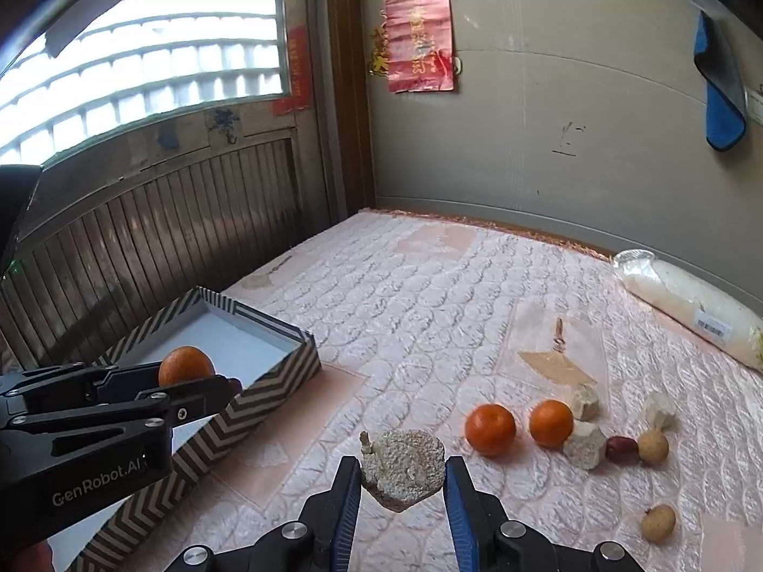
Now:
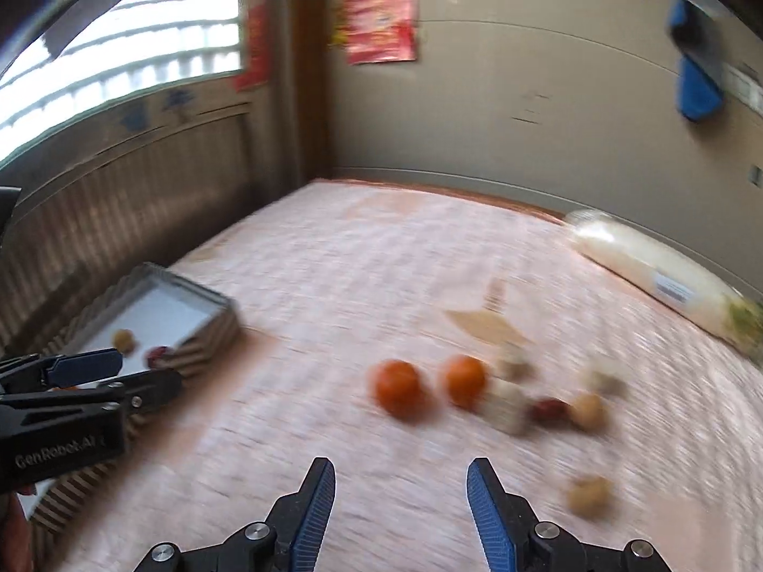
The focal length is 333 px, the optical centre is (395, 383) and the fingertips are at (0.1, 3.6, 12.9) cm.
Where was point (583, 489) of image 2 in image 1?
[650, 518]
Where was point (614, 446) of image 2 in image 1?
[673, 477]
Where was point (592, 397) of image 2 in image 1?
[652, 432]
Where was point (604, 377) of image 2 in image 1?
[660, 413]
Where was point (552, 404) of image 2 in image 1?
[620, 441]
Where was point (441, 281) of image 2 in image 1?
[507, 320]
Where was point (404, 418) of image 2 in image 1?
[494, 457]
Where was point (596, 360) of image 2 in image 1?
[652, 397]
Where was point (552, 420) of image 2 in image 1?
[622, 456]
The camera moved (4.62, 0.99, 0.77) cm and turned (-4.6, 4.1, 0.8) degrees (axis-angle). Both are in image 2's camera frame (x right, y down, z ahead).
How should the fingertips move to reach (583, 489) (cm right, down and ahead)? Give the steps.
Same point in image 1: (650, 518)
Lens distortion: too large to triangulate
Depth by eye ≈ 16.0 cm
Right of the camera ≈ 10.7 cm
Down from the camera ≈ 6.0 cm
From the fingertips = (right, down, depth) - fingertips = (10.7, 6.0, 16.0) - (0.1, 3.6, 12.9) = (10.6, 2.4, 3.1) cm
Between the fingers? no
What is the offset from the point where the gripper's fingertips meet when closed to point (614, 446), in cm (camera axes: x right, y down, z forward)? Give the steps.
Same point in image 1: (673, 477)
Lens distortion: too large to triangulate
Depth by eye ≈ 19.3 cm
Right of the camera ≈ 15.4 cm
Down from the camera ≈ 4.5 cm
From the fingertips = (right, down, depth) - fingertips = (15.4, 4.5, 19.3) - (0.1, 3.6, 12.9) = (15.3, 0.9, 6.4) cm
Between the fingers? no
